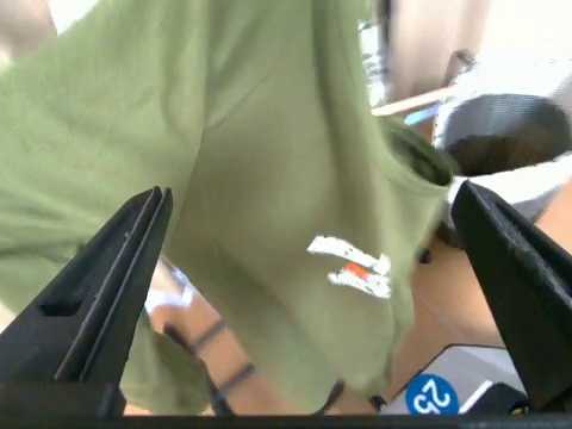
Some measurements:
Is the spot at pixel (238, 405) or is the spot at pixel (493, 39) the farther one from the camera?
The spot at pixel (493, 39).
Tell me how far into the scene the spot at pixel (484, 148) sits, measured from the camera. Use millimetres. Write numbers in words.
One thousand one hundred eighty-three millimetres.
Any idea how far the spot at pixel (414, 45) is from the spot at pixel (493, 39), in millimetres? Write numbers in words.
Three hundred ninety-one millimetres.
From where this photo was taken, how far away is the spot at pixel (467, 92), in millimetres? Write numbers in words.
One thousand thirty-eight millimetres.
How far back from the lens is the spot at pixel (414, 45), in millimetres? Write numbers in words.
One thousand one hundred twenty-seven millimetres.
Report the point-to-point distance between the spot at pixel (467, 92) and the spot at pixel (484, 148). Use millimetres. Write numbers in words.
Two hundred twenty-six millimetres.
